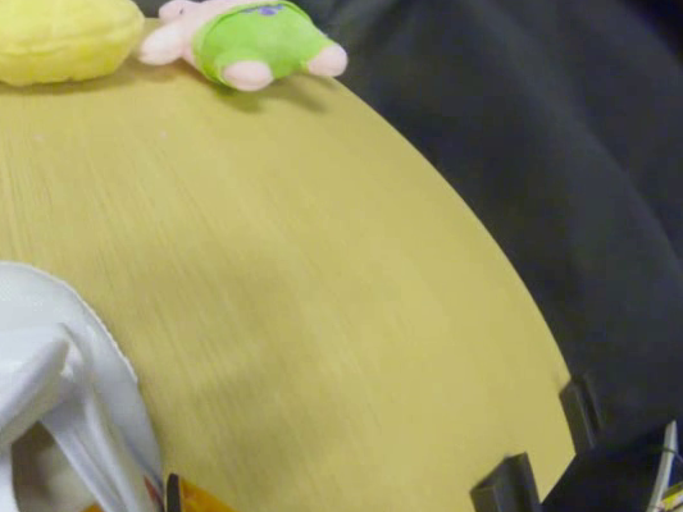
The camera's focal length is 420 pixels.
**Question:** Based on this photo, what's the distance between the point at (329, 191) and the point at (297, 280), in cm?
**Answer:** 11.7 cm

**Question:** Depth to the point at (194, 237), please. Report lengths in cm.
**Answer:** 25.0 cm

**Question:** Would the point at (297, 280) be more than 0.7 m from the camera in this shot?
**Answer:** nope

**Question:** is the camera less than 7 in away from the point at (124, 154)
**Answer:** nope

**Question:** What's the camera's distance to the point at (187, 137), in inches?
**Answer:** 12.1 in

